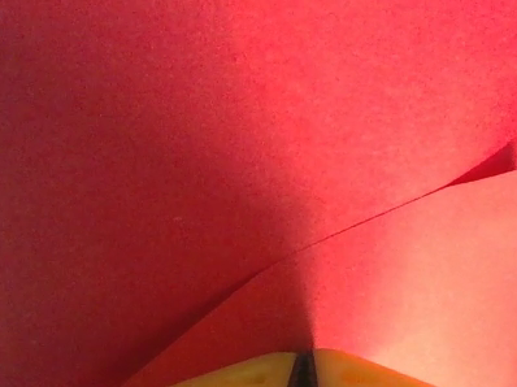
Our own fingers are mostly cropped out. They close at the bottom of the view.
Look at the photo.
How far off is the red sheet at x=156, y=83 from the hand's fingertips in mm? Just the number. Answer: 58
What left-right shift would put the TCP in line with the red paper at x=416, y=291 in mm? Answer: 22 to the right
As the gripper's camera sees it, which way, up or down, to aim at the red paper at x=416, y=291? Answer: up
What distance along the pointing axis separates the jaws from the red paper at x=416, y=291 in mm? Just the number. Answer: 10
